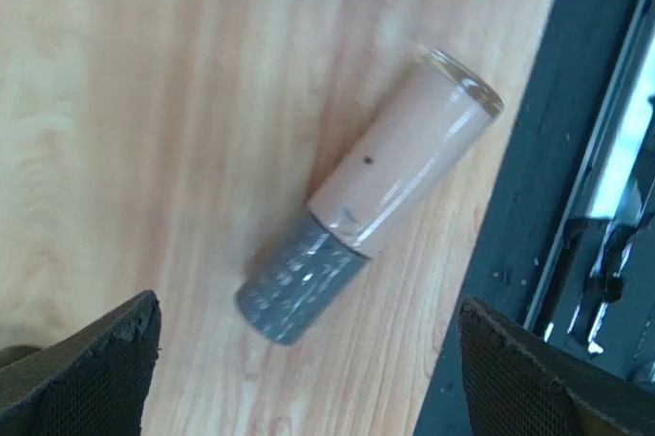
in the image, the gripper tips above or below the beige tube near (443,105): below
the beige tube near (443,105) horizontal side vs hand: right
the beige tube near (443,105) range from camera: 213mm
